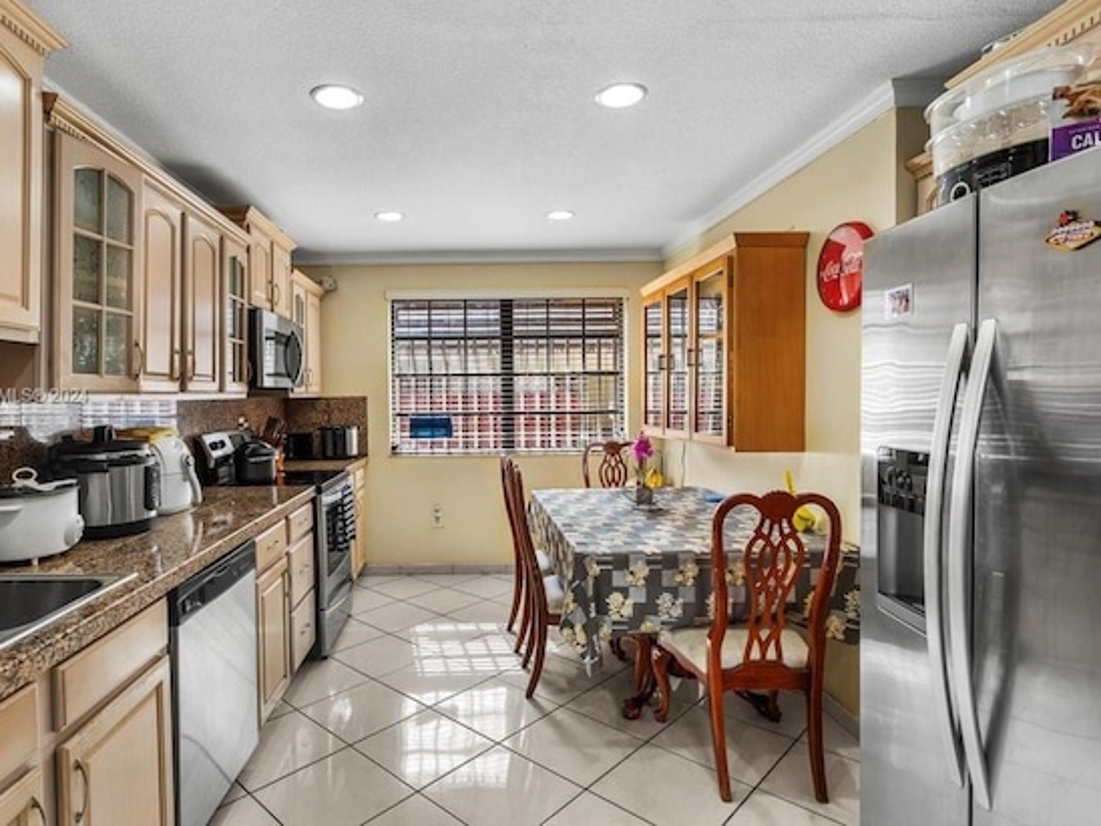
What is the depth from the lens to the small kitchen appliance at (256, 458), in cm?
337.9
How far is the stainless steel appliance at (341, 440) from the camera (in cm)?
452.7
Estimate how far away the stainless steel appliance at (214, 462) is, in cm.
329.5
